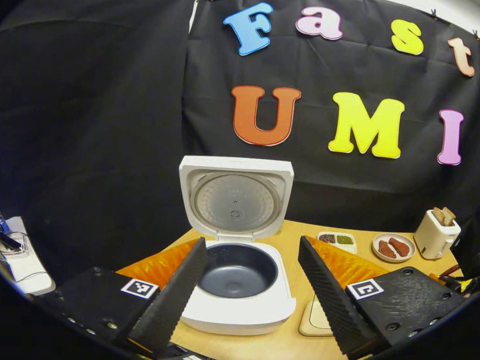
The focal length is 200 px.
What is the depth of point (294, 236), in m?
0.73
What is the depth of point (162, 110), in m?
0.85
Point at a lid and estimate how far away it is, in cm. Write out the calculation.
Position in the image: (234, 187)
Edge pixels: (182, 196), (287, 201)
Span in the image = sqrt((287 - 182)**2 + (201 - 196)**2) = 105 px
Actual span ~ 23.9 cm
Distance from the camera = focal length * actual span / span in the image = 200 * 23.9 / 105 = 45.5 cm
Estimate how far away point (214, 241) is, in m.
0.48
